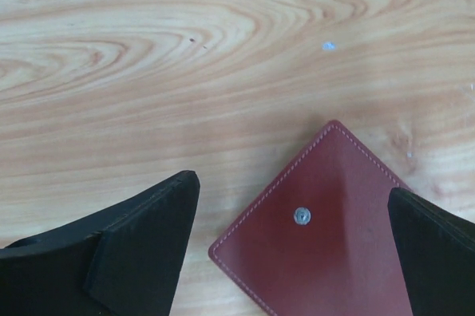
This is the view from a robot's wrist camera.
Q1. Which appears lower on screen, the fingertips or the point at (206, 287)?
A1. The point at (206, 287)

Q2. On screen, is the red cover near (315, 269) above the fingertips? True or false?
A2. False

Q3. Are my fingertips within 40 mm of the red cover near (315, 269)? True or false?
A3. False

